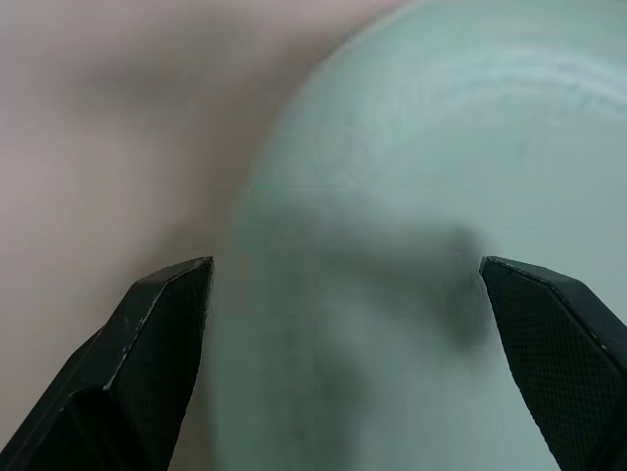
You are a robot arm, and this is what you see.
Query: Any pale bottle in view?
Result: No
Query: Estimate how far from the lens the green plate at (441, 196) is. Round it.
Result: 11 cm
